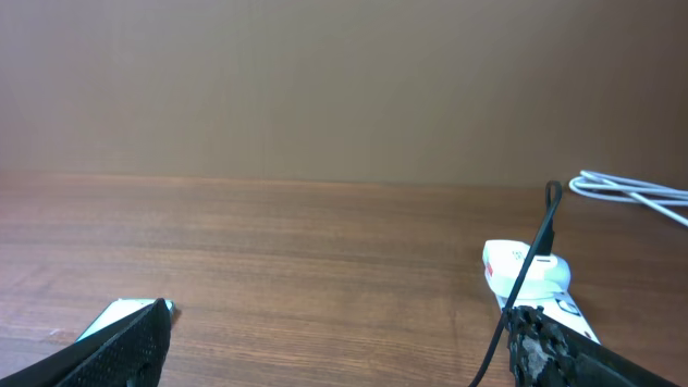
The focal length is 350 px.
[request] How far from the camera would you say point (x=66, y=61) is?
A) 103.7 centimeters
B) 35.5 centimeters
C) 60.7 centimeters
D) 20.8 centimeters
[reply] C) 60.7 centimeters
[request] What's the distance to point (x=177, y=364) from the camera position?
A) 29.9 centimeters
B) 44.6 centimeters
[reply] A) 29.9 centimeters
[request] Guess how far point (x=150, y=133) is from the lens.
A) 130.1 centimeters
B) 65.0 centimeters
[reply] B) 65.0 centimeters
[request] Which one is less deep in the scene, point (x=262, y=345) or point (x=594, y=85)?
A) point (x=262, y=345)
B) point (x=594, y=85)
[reply] A) point (x=262, y=345)
[request] What's the depth to point (x=305, y=290)?
A) 19.0 centimeters
B) 77.2 centimeters
C) 38.3 centimeters
[reply] C) 38.3 centimeters
